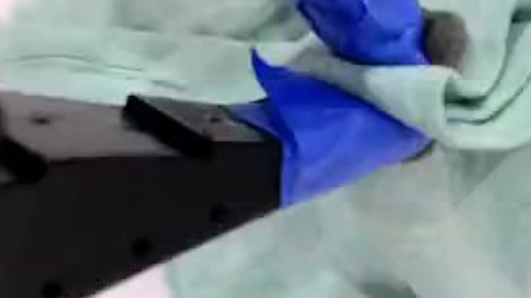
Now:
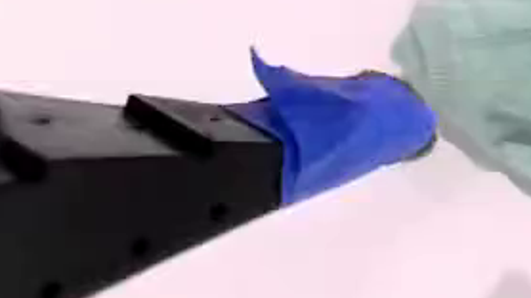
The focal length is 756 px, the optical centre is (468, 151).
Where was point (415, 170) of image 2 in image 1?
hidden
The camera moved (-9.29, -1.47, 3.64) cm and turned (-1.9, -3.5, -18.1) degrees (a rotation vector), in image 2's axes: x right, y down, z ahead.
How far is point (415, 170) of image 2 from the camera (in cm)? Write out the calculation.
Match in image 1: hidden, so can't triangulate
Depth by eye ≈ 21.9 cm
